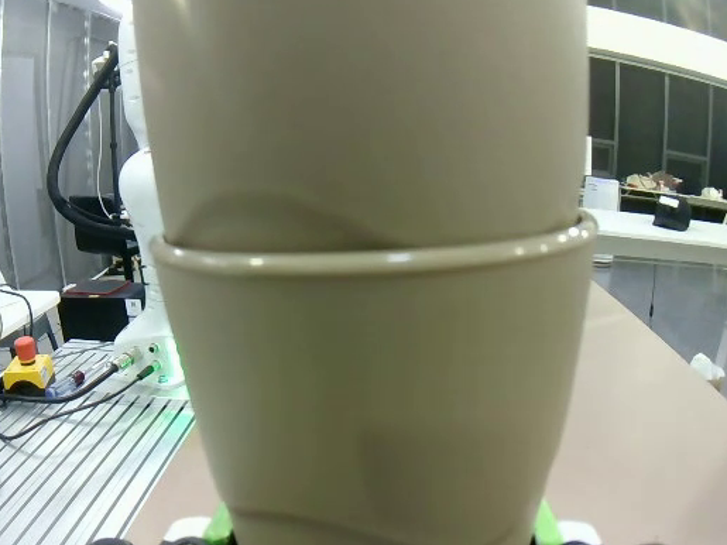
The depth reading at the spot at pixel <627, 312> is 78.7 cm.
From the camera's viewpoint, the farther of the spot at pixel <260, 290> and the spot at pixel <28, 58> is the spot at pixel <28, 58>.
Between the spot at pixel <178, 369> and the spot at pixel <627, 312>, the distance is 76.4 cm.
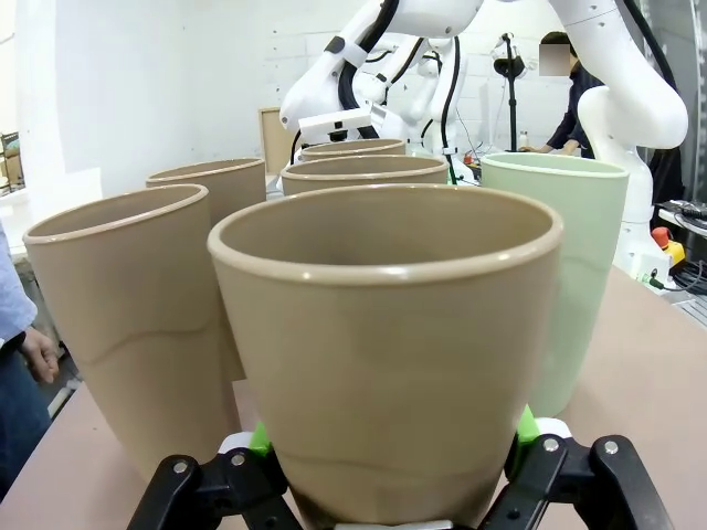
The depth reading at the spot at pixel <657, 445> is 18.6 cm.
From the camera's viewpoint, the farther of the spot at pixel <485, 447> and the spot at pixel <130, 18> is the spot at pixel <130, 18>.
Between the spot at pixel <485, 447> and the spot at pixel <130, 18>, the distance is 252.8 cm.
